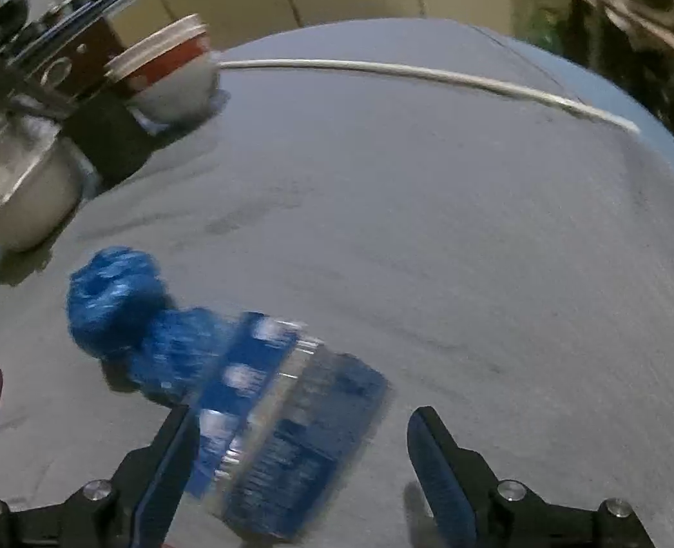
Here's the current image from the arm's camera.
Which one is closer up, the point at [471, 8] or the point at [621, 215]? The nearer one is the point at [621, 215].
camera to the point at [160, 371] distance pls The point at [160, 371] sits about 192 mm away.
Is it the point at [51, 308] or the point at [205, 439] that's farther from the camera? That's the point at [51, 308].
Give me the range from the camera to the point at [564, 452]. Around 151 mm.
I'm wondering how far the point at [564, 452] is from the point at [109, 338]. ~244 mm
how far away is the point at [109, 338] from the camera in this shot 193 mm or so.
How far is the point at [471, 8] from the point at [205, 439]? They're about 1470 mm apart.
